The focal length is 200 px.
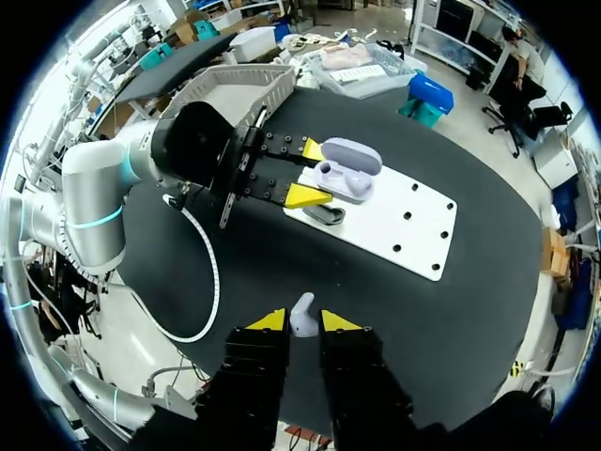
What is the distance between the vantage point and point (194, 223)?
299 millimetres

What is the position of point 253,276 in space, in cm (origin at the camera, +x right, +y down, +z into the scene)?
(-8.8, 7.0, 32.6)

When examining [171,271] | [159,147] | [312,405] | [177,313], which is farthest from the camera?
[171,271]

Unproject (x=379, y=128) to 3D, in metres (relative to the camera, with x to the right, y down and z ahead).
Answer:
(0.164, -0.234, 0.363)

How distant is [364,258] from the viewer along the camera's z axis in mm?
309

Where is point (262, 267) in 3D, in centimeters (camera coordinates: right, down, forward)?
(-7.1, 5.3, 32.8)

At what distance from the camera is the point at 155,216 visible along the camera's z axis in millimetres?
392

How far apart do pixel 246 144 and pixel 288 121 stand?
286 millimetres

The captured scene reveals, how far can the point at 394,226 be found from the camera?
0.30 metres

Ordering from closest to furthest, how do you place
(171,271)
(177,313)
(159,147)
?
(159,147) → (177,313) → (171,271)

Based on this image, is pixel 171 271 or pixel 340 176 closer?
pixel 340 176

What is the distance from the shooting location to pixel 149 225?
38.9 cm

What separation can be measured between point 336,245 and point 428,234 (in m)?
0.16

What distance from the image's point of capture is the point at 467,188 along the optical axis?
30.8cm

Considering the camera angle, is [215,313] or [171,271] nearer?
[215,313]

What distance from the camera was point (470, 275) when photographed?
0.889 feet

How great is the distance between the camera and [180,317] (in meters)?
0.33

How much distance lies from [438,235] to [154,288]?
595 mm

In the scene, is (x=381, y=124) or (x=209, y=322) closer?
(x=209, y=322)

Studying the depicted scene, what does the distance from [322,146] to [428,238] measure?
10.22 inches

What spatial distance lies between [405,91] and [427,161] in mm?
518

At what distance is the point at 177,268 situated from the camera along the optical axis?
351 millimetres

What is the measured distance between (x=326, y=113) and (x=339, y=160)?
13.03 inches
